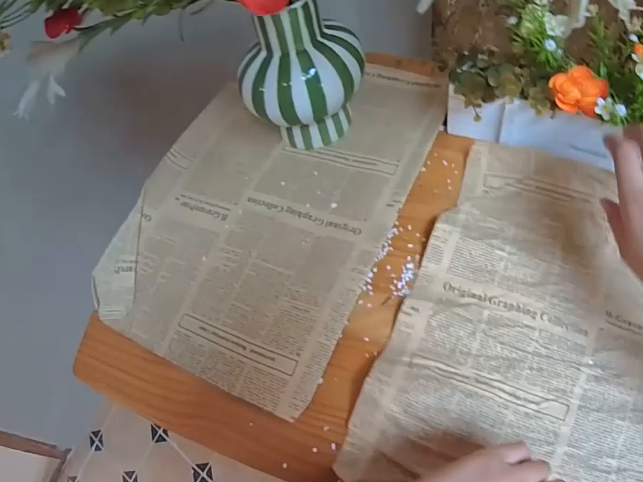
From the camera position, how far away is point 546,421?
349 millimetres

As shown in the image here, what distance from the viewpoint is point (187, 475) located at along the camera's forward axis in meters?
1.177

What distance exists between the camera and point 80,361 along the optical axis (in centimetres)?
52.4

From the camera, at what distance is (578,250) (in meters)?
0.424

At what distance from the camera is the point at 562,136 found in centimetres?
45.9

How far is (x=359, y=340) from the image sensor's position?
0.436m

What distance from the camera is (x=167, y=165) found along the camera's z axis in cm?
62.4

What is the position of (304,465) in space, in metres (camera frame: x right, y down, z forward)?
(-0.026, 0.207, 0.386)

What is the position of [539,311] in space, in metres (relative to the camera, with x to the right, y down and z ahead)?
(0.215, 0.068, 0.402)

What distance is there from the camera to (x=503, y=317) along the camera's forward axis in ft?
1.335

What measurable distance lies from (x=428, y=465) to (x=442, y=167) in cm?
34.0

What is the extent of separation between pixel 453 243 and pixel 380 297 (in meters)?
0.093

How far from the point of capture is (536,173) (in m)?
0.474

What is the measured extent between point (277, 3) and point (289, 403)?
1.121 feet

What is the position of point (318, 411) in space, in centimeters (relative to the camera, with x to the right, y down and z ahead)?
(-0.8, 16.0, 40.7)
